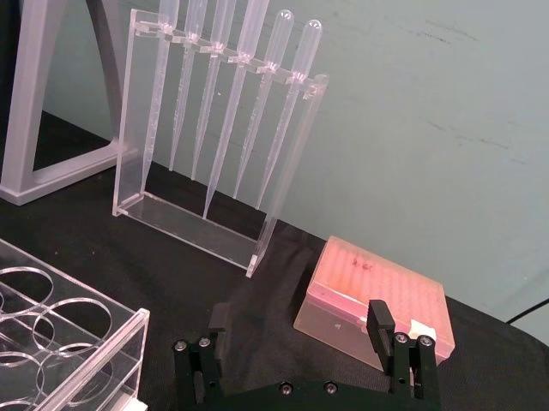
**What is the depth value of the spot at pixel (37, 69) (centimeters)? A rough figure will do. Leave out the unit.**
27

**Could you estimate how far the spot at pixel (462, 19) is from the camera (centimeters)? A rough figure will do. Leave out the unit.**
52

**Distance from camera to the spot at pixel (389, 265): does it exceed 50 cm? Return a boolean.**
False

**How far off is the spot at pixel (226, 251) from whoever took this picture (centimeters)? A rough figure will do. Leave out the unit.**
34

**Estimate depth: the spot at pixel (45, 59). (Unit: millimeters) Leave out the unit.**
276

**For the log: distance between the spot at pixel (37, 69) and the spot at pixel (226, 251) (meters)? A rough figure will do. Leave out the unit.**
0.23

